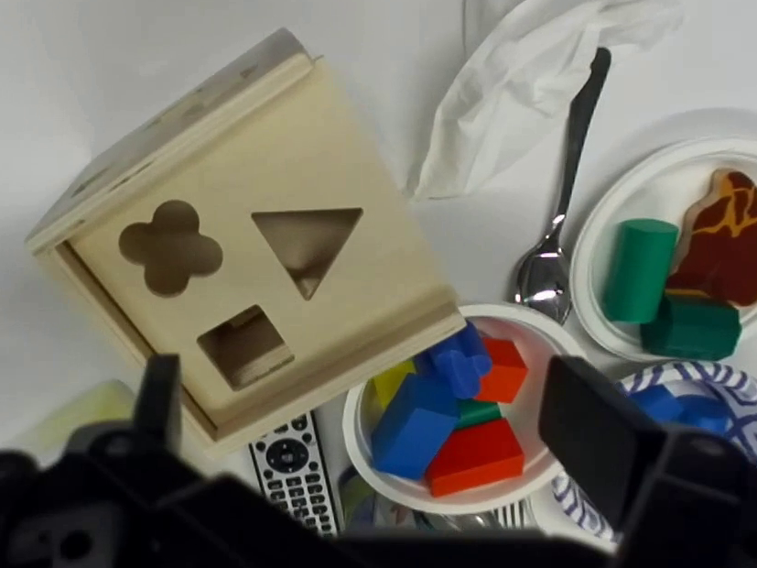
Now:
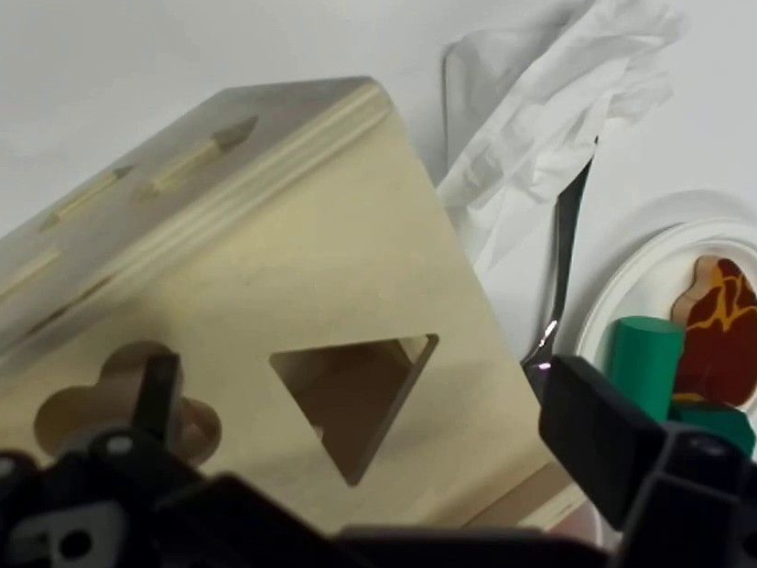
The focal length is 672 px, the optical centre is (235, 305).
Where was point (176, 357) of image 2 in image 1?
[195, 210]
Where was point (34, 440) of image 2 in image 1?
[119, 252]
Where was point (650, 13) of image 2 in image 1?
out of view
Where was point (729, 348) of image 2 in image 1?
[737, 253]
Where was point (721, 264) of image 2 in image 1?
[732, 176]
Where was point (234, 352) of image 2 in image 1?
[228, 209]
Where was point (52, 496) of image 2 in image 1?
on the gripper
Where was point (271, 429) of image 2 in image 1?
[253, 258]
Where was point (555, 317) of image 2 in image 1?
[559, 213]
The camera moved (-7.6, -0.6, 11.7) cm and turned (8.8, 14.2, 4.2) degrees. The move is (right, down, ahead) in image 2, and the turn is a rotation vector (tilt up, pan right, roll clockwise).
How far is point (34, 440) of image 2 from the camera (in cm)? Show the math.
Match in image 1: (119, 252)
Lens distortion: small
Without the rotation = (119, 252) rotated by (-8.8, -14.2, -4.2) degrees = (-64, 372)
Shift in x = -64 − 34 = -98 px
Pixels from centre = -64 − 235 = -299 px
Depth = (focal length × move right − pixels from centre × move ahead) / shift = (672 × (-7.6) − (-299) × 11.7) / (-98) = (-5107.2 − (-3498.3)) / (-98) = -1608.9 / (-98) = 16.4 cm
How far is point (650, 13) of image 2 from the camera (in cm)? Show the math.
Match in image 1: out of view, so can't triangulate
Depth ≈ 29.1 cm
